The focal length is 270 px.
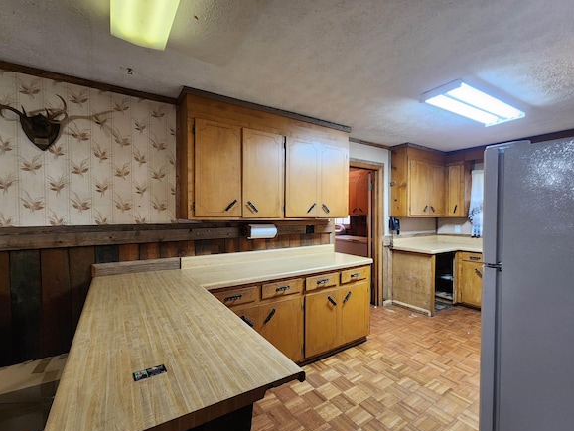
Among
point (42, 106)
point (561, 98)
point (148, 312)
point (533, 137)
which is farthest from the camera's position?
point (533, 137)

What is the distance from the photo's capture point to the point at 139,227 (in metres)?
2.14

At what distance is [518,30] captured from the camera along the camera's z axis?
1467 millimetres

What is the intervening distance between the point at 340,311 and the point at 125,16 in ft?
8.45

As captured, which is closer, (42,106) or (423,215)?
(42,106)

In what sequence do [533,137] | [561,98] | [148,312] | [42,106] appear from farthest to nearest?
1. [533,137]
2. [561,98]
3. [42,106]
4. [148,312]

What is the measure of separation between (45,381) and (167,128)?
1854mm

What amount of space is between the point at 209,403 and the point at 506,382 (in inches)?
42.4

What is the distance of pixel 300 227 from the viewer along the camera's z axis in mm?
2997

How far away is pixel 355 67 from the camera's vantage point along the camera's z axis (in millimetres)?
1827

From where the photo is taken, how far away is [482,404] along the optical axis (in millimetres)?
1097

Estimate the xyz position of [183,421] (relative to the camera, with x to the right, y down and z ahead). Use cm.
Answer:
(-25, 49, 63)

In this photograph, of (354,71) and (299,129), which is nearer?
(354,71)

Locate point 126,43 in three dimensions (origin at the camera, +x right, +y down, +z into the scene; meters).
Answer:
(-0.91, -0.97, 1.55)

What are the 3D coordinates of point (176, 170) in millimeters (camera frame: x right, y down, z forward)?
(-950, -384, 2337)

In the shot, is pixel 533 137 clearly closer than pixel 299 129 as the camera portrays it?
No

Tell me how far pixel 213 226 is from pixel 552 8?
2.44 meters

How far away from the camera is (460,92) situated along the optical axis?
2.15 meters

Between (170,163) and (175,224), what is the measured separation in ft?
1.72

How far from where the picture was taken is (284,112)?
2575 millimetres

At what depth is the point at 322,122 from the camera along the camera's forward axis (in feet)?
9.36

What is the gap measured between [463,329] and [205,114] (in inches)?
142

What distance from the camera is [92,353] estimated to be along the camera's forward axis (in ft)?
2.92
